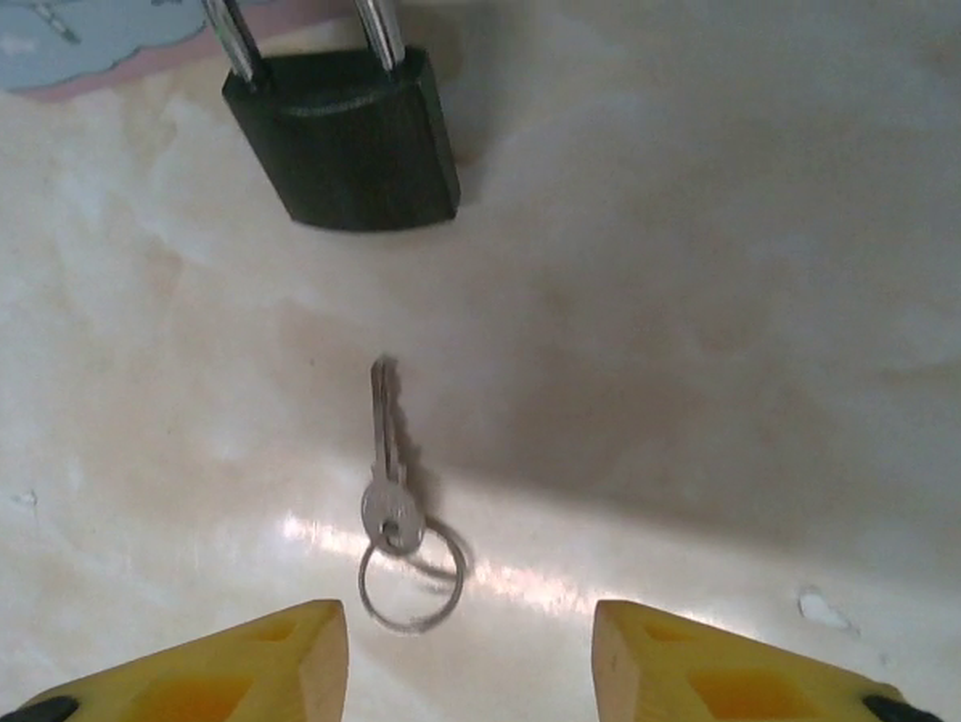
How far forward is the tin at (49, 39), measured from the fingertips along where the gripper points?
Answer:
5.2 centimetres.
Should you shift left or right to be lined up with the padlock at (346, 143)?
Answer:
Left.
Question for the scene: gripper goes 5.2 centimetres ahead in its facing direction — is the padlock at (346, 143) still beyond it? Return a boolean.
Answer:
False
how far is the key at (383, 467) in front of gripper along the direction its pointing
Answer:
4.2 centimetres.
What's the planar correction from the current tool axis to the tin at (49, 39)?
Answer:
Left: 7.0 centimetres, up: 8.0 centimetres.
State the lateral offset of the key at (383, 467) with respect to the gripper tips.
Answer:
Left: 1.7 centimetres.
